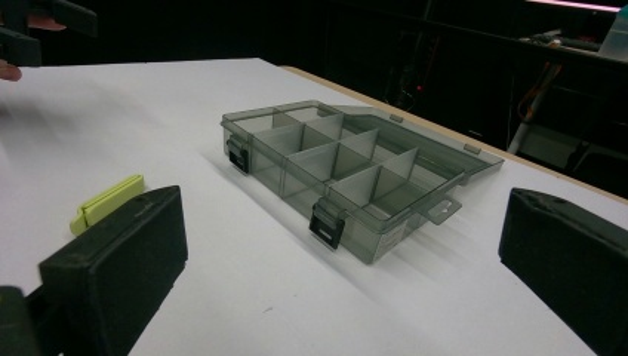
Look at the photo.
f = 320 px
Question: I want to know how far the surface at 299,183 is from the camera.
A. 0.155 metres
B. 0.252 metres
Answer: B

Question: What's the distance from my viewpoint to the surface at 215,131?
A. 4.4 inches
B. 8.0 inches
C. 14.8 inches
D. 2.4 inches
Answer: C

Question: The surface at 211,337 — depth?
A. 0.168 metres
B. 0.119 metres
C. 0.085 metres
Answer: A

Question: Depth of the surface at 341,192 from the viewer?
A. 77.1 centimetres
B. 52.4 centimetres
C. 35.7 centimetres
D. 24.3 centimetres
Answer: D

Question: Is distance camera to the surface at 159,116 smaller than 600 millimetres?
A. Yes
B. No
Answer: A

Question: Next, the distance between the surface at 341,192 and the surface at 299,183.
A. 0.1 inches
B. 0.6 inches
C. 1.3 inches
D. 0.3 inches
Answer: C

